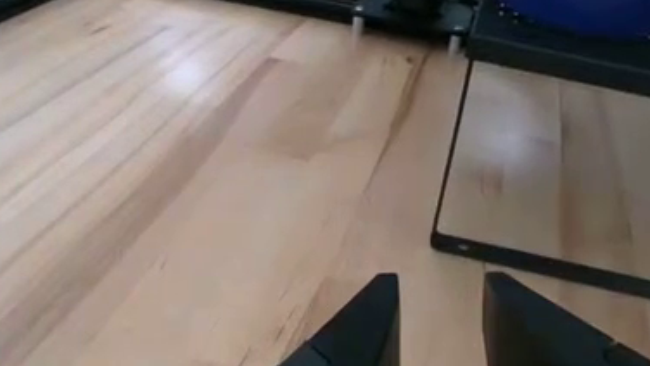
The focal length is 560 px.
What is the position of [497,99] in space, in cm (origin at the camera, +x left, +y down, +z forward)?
(-16.1, -7.8, 51.1)

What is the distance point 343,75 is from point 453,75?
0.111 metres

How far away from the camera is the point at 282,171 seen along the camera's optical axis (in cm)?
39.8

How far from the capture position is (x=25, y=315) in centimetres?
29.0

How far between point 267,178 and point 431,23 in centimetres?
30.4

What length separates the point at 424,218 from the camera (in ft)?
1.198

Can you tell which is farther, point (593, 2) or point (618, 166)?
point (618, 166)

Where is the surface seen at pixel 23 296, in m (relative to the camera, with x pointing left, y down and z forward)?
(0.151, 0.058, 0.299)

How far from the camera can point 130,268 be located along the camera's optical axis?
0.317 m

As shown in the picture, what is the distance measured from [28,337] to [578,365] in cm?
27.9

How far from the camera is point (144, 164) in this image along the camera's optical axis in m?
0.396

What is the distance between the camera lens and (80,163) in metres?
0.394

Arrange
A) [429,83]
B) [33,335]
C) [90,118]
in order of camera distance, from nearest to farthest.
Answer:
1. [33,335]
2. [90,118]
3. [429,83]

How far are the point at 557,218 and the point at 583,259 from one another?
0.042 metres

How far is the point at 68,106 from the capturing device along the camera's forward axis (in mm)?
453

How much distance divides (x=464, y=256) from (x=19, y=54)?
42.0cm

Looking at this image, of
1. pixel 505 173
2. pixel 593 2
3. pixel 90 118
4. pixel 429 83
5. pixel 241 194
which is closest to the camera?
pixel 593 2

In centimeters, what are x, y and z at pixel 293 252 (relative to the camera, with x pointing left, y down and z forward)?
(1.8, 4.1, 33.2)

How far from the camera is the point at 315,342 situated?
7.6 cm

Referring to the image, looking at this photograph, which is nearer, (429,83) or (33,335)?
(33,335)

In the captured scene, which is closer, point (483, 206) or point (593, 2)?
point (593, 2)

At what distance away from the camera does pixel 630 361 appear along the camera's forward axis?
64 millimetres

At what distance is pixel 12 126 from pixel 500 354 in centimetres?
42.5
